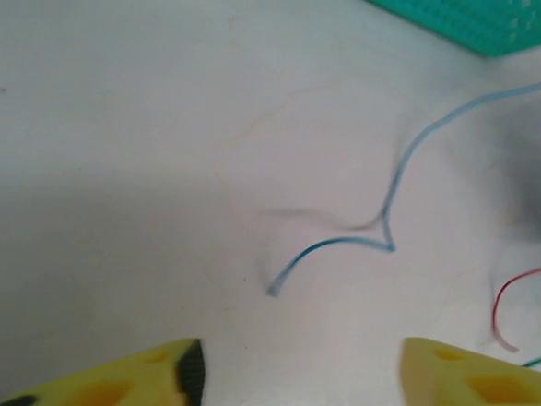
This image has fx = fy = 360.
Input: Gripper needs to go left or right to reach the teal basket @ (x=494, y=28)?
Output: For the teal basket @ (x=494, y=28), it's right.
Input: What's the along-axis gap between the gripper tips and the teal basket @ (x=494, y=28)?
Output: Still 0.223 metres.
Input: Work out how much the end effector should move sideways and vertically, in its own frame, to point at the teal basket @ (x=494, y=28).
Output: Move the gripper 0.139 metres to the right and 0.085 metres up.
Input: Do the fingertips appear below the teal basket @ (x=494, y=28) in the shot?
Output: Yes.
